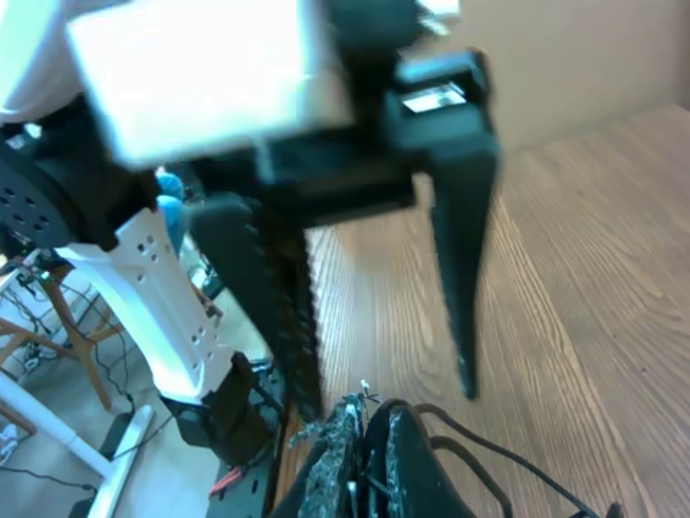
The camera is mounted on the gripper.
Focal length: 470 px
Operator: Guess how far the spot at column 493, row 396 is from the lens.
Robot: 51.1 centimetres, roughly.
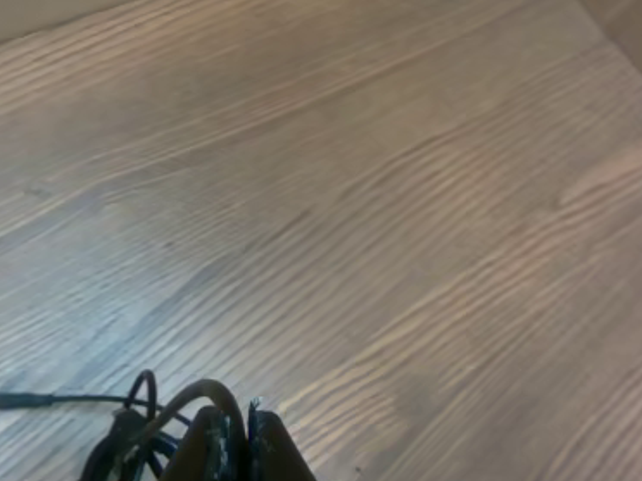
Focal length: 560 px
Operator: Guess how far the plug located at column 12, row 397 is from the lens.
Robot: 35.1 centimetres, roughly.
